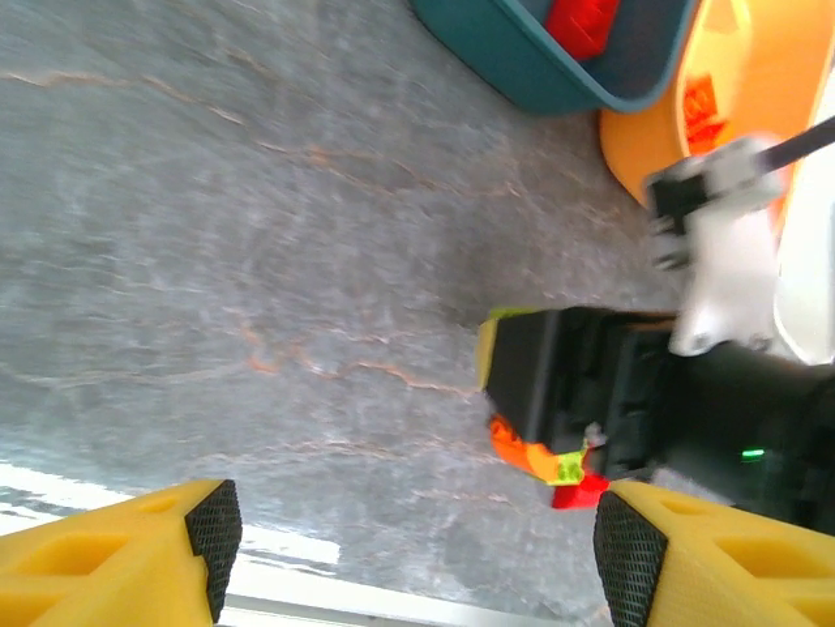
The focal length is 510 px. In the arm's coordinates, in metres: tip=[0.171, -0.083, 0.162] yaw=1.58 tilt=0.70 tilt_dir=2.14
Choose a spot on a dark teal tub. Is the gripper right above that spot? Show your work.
Dark teal tub: at (500, 38)
Where the gripper would land: (211, 367)
Gap right in the picture ~ 0.129 m
Gap up in the picture ~ 0.149 m
Picture right, in the arm's axes = (cos(yaw), sin(yaw)) = (cos(1.58), sin(1.58)) = (-0.009, 1.000)
Picture up, in the arm's axes = (-sin(yaw), cos(yaw)) = (-1.000, -0.009)
Move = gap right * picture right + gap up * picture up = 0.129 * (-0.009, 1.000) + 0.149 * (-1.000, -0.009) = (-0.150, 0.128) m
New position = tip + move = (0.171, -0.083) + (-0.150, 0.128) = (0.021, 0.045) m
Length of the move = sqrt((-0.150)**2 + 0.128**2) = 0.197 m
Lined up (within 0.02 m)? 0.197 >= 0.02, so no
